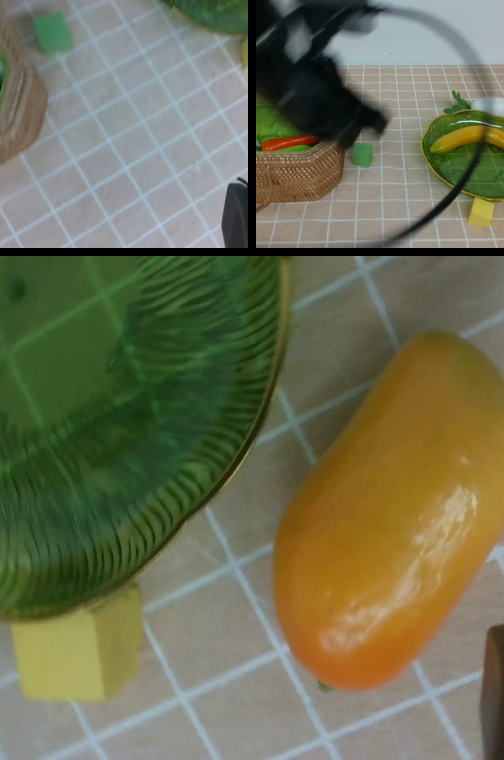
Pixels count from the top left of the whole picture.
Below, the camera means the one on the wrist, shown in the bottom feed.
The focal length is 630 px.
how wide the mango at (399, 516) is?
Answer: I'd say 63 millimetres.
Can you estimate how long the mango at (399, 516) is?
Answer: It comes to about 114 millimetres.
